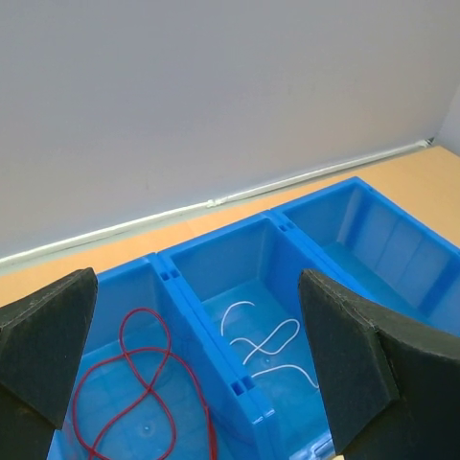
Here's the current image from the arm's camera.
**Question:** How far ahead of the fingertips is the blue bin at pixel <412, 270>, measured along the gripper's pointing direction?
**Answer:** 18.0 centimetres

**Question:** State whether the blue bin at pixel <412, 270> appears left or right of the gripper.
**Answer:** Right

